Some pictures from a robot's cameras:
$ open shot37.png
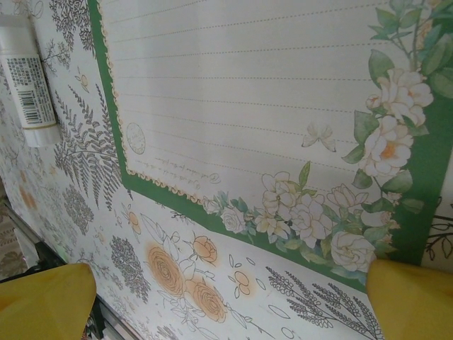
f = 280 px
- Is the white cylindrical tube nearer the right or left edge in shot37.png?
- Left
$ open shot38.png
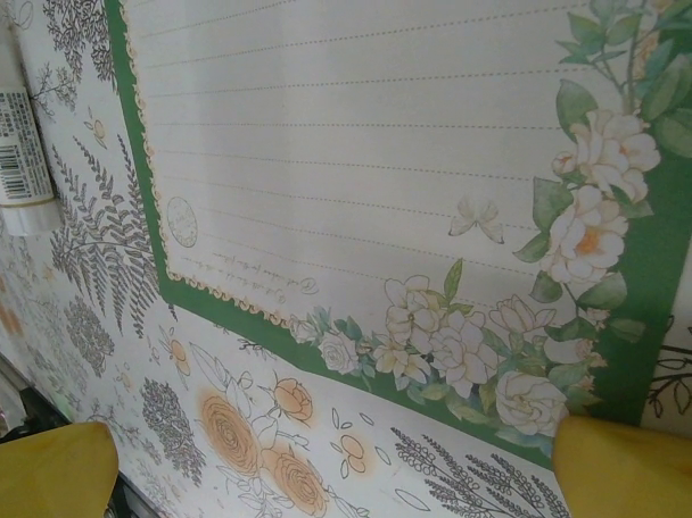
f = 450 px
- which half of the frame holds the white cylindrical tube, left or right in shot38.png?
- Left
